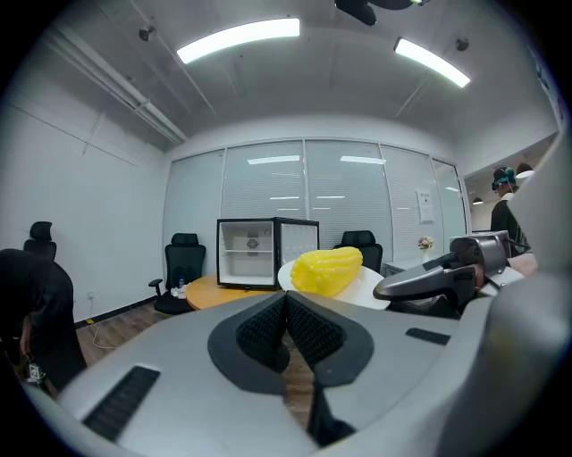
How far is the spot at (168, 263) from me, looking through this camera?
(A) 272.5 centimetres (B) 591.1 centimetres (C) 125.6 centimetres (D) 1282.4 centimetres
C
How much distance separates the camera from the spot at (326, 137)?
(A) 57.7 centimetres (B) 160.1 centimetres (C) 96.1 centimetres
B
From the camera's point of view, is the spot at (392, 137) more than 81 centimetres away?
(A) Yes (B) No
A
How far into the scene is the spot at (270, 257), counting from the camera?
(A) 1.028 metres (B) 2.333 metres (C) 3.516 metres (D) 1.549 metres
A
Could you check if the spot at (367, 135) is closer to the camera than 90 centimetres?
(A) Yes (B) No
B
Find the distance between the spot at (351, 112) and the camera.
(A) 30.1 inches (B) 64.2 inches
B
